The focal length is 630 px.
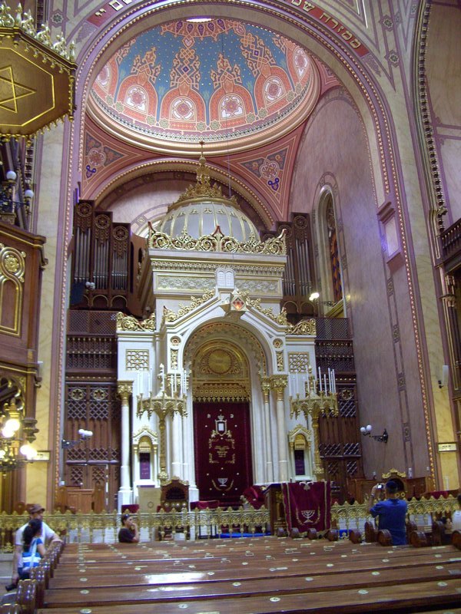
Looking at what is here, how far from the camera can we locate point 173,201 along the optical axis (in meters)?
23.7

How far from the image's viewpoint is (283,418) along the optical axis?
48.0 feet

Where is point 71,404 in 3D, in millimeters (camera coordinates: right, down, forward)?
(-3832, 2366, 15289)

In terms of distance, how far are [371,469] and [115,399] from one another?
6629mm

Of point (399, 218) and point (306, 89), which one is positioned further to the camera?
point (306, 89)

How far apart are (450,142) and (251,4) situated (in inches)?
243

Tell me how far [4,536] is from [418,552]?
6645 millimetres

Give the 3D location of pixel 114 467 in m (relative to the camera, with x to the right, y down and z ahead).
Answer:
(-2.75, 3.81, 15.07)

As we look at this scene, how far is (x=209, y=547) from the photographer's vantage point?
7000 mm

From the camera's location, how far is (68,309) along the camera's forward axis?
16438mm

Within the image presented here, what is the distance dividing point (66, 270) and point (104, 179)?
9.33 meters

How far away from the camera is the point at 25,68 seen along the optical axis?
744cm

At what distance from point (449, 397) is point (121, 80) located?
1602cm

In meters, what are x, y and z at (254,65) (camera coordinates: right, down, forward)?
(0.89, -8.88, 23.27)

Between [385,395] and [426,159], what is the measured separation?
5862 millimetres

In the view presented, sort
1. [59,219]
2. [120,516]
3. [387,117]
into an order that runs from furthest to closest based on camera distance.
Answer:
[387,117], [59,219], [120,516]

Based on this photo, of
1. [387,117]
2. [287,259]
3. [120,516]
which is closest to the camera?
[120,516]

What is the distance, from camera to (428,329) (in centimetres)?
1399

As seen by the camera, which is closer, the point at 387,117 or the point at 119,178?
the point at 387,117

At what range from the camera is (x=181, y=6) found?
52.6 feet

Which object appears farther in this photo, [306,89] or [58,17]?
[306,89]

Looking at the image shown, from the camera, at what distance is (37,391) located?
39.4 ft

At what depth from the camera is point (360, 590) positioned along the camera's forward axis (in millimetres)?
3096
